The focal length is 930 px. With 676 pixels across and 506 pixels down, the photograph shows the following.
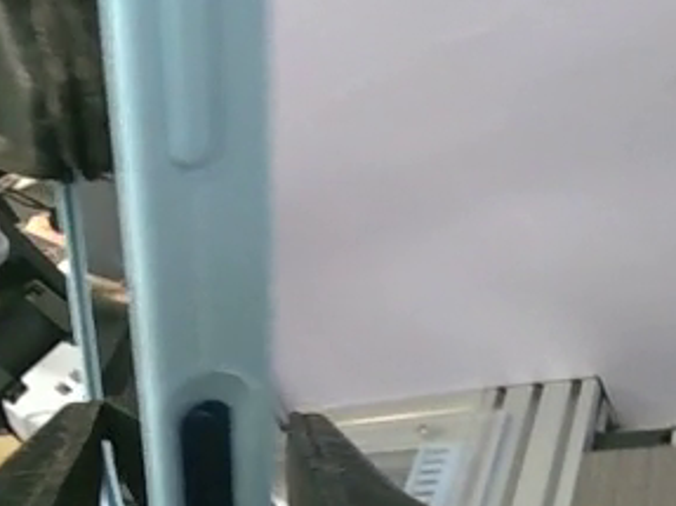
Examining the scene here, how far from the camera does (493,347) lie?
73.3 cm

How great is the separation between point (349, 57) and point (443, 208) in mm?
127

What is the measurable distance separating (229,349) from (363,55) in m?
0.54

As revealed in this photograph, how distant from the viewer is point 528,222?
0.66m

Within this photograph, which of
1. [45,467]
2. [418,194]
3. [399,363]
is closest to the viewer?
[45,467]

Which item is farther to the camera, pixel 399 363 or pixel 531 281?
pixel 399 363

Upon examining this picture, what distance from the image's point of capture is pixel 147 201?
97mm

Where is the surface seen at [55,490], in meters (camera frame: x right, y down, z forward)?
(-0.032, 0.027, 0.100)

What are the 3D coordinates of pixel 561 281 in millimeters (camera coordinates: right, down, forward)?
(155, 21, 678)

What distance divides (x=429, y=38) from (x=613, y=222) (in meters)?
0.17

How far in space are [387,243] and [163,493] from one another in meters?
0.60

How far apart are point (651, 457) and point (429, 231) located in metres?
0.21

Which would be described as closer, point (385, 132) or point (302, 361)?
point (385, 132)

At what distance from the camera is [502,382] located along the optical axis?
752 millimetres

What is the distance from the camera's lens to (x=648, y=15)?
1.817 feet

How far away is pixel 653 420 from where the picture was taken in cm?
71.9

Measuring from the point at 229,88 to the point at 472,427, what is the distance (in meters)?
0.66

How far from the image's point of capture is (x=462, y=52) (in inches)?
23.69

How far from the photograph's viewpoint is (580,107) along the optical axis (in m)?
0.60

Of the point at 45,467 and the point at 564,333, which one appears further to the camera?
the point at 564,333

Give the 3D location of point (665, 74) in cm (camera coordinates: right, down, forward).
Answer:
(18.6, -10.2, 57.0)

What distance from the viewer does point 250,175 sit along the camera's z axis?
9.9 cm

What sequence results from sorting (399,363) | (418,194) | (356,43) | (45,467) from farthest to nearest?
(399,363)
(418,194)
(356,43)
(45,467)
